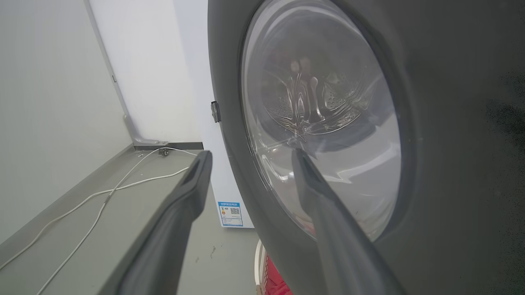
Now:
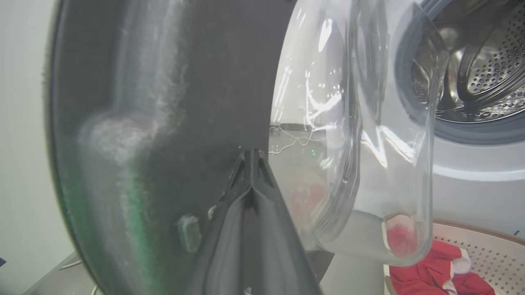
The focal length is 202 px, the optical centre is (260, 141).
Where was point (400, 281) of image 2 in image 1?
[274, 284]
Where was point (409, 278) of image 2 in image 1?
[281, 279]
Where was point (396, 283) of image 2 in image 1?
[271, 287]
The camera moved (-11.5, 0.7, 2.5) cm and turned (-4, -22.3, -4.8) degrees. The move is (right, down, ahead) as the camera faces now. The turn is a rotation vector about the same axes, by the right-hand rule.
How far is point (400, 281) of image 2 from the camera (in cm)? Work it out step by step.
In image 1: (274, 284)
Lens distortion: too large to triangulate
Depth ≈ 39.9 cm
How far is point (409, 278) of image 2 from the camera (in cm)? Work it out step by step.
In image 1: (281, 279)
Lens distortion: too large to triangulate
Depth ≈ 39.4 cm
